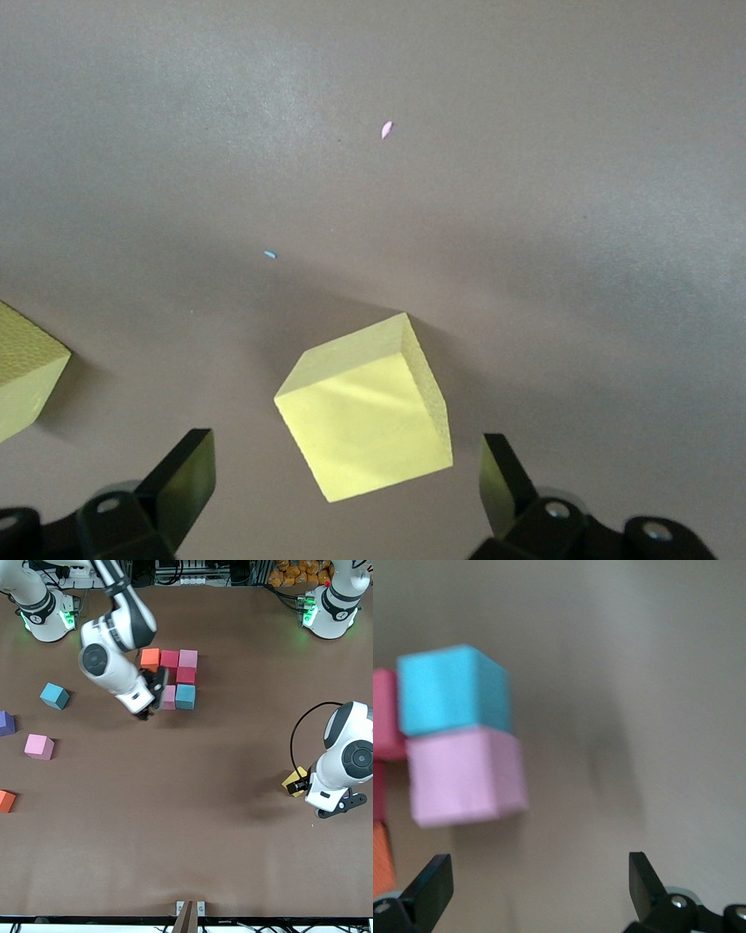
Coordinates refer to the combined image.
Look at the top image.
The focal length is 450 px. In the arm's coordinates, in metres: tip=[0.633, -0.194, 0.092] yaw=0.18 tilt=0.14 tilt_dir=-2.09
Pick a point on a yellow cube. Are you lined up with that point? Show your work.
Yellow cube: pixel (365, 405)
Spot straight below the gripper: (361, 407)
Offset right in the image ≈ 0.001 m
Offset up in the image ≈ 0.002 m
Image right, in the arm's axes = (cos(yaw), sin(yaw)) = (cos(0.18), sin(0.18)) = (0.984, 0.179)
Image up, in the arm's axes = (-sin(yaw), cos(yaw)) = (-0.179, 0.984)
Move = offset right · image right + offset up · image up = 0.001 · (0.984, 0.179) + 0.002 · (-0.179, 0.984) = (0.001, 0.002) m
Goal = tip + move = (0.633, -0.194) + (0.001, 0.002) = (0.634, -0.192) m
Length of the move = √(0.001² + 0.002²) = 0.002 m
Lined up (within 0.02 m)? 0.002 < 0.02, so yes
